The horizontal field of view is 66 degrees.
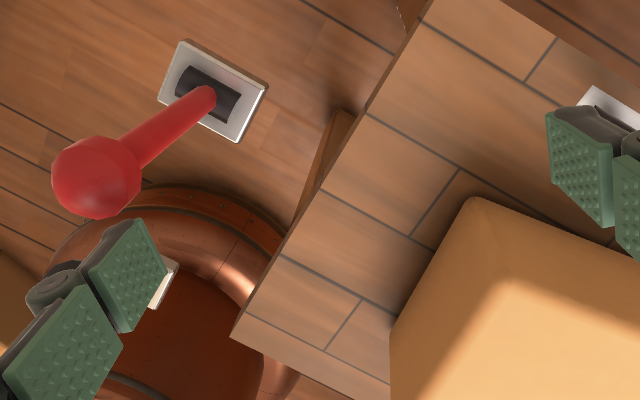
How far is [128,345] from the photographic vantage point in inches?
25.96

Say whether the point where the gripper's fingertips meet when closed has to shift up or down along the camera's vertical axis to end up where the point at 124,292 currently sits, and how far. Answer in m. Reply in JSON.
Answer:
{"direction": "down", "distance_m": 0.029}

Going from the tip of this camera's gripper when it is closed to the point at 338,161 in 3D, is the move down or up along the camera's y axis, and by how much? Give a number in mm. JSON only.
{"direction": "up", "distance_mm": 25}

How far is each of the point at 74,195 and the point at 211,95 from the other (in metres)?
0.14

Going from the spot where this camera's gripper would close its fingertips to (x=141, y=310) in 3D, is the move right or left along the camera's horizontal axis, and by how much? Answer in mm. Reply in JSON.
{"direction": "left", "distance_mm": 65}

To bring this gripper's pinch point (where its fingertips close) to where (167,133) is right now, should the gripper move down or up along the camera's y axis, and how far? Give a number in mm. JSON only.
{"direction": "up", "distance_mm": 31}

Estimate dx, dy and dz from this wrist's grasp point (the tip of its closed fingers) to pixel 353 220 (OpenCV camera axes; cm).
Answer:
(1.6, 1.4, 16.7)

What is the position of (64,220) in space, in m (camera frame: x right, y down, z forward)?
(-0.543, 0.044, 1.054)

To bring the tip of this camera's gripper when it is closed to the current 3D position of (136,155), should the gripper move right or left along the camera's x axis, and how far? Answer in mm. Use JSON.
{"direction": "left", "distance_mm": 82}

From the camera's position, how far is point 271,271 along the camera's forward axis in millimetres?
362

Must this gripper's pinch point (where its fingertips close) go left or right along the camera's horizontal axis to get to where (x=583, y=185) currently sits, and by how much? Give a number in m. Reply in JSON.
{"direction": "right", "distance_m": 0.067}

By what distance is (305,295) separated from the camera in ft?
1.21

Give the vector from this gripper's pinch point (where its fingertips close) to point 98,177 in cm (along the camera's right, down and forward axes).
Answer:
(-8.4, -0.8, 0.4)

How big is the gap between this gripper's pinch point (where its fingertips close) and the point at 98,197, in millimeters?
85

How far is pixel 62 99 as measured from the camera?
0.94 meters

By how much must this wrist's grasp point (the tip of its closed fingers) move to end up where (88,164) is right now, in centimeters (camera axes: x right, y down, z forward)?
(-8.8, -1.2, 0.4)

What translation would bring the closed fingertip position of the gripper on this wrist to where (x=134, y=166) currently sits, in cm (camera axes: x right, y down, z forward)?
(-7.7, -1.2, 1.8)

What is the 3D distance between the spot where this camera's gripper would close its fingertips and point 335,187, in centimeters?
15.8
